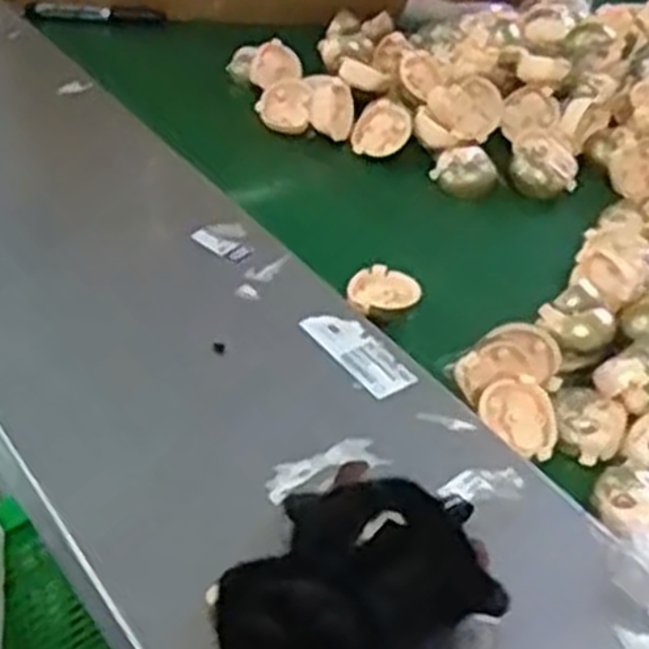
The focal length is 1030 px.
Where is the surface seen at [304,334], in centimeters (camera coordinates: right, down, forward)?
(-1.3, 0.6, 65.1)

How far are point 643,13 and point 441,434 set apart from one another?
1.762ft

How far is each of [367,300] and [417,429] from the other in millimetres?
121

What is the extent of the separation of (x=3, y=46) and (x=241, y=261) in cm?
39.2

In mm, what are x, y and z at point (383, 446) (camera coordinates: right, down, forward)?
(32, 67, 588)

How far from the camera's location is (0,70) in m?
0.914

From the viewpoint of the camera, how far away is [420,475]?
0.576m

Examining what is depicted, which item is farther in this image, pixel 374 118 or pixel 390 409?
pixel 374 118

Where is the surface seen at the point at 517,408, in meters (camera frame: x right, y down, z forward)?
(0.113, 0.049, 0.634)

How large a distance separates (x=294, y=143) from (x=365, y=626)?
52.5cm

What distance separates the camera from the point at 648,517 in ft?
1.912

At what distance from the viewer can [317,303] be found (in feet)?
2.221

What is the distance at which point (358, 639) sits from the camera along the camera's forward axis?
0.440 metres

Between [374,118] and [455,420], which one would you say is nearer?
[455,420]

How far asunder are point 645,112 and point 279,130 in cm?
29.3

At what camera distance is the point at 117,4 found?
1.017 meters

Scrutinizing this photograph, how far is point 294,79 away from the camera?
905mm

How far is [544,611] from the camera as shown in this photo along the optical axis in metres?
0.522

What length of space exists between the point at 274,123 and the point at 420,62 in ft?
0.460

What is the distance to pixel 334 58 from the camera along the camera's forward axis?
90.6 cm
